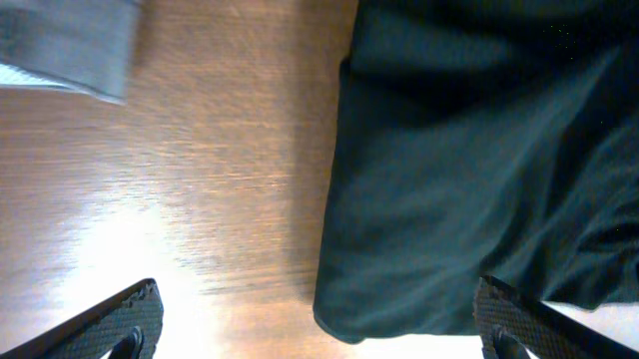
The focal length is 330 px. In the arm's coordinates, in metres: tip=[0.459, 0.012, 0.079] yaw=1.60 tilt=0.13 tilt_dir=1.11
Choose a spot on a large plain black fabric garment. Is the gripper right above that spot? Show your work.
Large plain black fabric garment: at (484, 180)
Going straight down, the gripper lands at: (299, 162)
Gap right in the image ≈ 0.098 m
Gap up in the image ≈ -0.008 m
Image right, in the arm's axes = (cos(yaw), sin(yaw)) = (cos(1.60), sin(1.60)) = (-0.029, 1.000)
Image up, in the arm's axes = (-sin(yaw), cos(yaw)) = (-1.000, -0.029)
Move = gap right * image right + gap up * image up = 0.098 * (-0.029, 1.000) + (-0.008) * (-1.000, -0.029) = (0.005, 0.098) m
Target = tip + move = (0.459, 0.012) + (0.005, 0.098) = (0.464, 0.110) m
Distance to move = sqrt(0.005^2 + 0.098^2) = 0.098 m
Lined up (within 0.02 m)? 0.098 >= 0.02, so no
